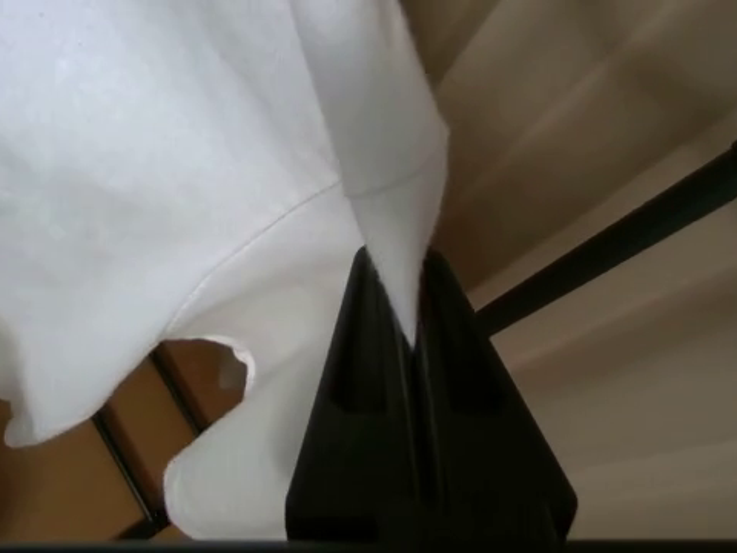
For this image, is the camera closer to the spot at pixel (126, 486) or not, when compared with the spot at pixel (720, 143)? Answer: No
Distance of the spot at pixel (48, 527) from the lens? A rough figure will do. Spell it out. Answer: Eight hundred eighty-seven millimetres
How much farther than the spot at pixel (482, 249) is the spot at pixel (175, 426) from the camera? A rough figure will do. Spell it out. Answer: Five hundred twenty-three millimetres
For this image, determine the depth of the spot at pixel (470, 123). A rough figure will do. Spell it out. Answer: Five hundred thirteen millimetres
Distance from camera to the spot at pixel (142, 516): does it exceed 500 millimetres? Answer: Yes
